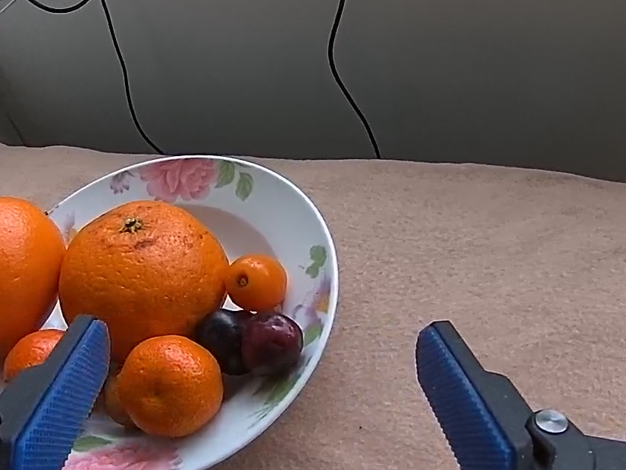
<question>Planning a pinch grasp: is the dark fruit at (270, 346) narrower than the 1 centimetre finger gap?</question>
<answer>no</answer>
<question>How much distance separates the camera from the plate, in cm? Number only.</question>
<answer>24</answer>
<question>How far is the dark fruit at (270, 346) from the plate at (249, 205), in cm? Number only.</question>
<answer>9</answer>
